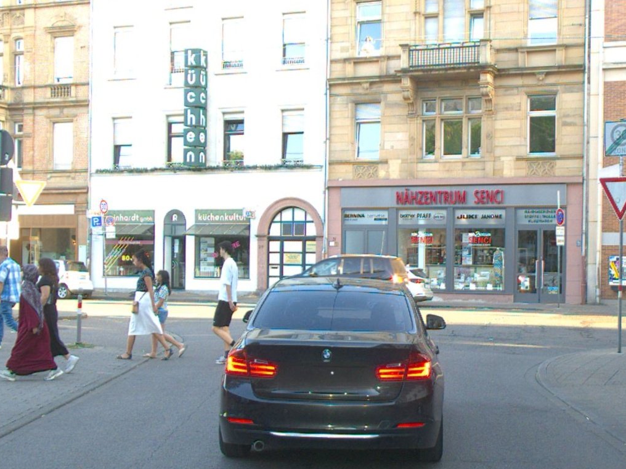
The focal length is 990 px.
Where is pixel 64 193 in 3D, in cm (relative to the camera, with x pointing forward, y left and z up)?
(4678, 1132, 178)

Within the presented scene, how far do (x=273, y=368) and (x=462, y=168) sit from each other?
3251 cm

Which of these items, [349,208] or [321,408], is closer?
[321,408]

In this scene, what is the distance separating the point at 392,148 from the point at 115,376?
27246 millimetres

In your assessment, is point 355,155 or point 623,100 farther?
point 355,155

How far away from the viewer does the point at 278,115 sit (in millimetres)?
42462

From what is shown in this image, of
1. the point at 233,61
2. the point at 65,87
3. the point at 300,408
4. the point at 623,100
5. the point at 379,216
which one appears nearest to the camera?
the point at 300,408

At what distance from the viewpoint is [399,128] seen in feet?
132

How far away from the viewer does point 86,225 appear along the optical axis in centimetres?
4632

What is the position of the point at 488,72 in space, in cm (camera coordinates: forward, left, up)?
(3760, -667, 587)

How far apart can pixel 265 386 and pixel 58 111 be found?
4224cm

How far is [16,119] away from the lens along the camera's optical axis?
158 ft

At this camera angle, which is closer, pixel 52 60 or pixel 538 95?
pixel 538 95

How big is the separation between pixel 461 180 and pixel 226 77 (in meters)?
11.5

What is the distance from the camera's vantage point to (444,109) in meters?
39.6

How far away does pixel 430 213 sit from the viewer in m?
39.6

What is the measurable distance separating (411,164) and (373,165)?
5.43ft

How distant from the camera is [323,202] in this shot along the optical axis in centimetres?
4141

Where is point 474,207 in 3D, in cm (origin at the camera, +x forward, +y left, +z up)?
(3864, -631, 104)

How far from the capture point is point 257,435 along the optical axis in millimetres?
7139

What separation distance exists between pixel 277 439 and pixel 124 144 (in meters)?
40.0

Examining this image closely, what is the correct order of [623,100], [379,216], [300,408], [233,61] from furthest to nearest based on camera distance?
[233,61]
[379,216]
[623,100]
[300,408]

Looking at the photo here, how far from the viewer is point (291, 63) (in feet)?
139
